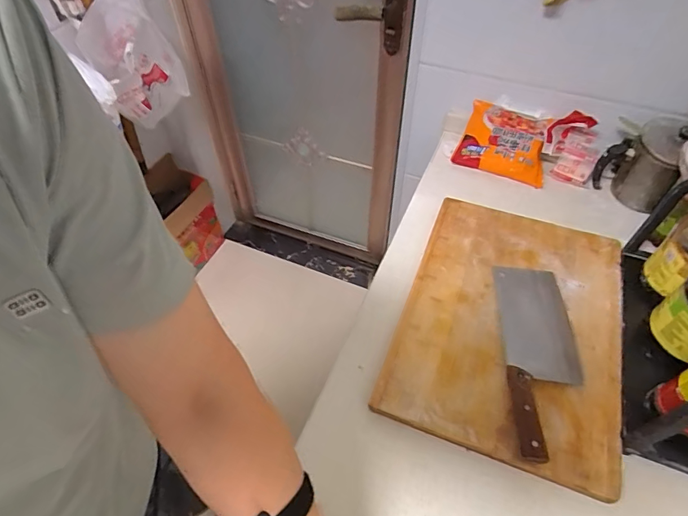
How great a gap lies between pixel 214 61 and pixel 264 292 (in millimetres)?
741

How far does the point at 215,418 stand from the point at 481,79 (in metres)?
0.865

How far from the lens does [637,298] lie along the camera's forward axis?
655 millimetres

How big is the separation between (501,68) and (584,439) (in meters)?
0.900

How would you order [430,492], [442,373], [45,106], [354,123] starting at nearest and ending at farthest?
[45,106]
[430,492]
[442,373]
[354,123]

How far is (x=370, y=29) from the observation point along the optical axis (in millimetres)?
972

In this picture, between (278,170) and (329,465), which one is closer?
(329,465)

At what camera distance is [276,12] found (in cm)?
108.5

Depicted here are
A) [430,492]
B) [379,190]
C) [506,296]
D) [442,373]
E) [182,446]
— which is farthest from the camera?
[379,190]

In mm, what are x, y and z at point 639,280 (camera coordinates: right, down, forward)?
(468, 35, 674)

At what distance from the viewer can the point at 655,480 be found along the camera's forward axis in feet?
1.722

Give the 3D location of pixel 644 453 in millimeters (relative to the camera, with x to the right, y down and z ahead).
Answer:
(365, 237, 515)

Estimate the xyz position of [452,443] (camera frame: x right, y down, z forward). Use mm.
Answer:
(140, 238, 546)

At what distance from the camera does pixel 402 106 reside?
1.165 meters

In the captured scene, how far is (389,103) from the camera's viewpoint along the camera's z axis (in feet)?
3.961

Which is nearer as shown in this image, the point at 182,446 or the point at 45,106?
the point at 45,106

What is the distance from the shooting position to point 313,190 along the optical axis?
61.71 inches

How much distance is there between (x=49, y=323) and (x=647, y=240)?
0.833 m

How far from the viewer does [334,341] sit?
1.310 m

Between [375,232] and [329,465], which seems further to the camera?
[375,232]

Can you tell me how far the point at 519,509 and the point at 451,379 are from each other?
16.6 cm

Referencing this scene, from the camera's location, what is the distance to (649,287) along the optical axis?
66.1 cm
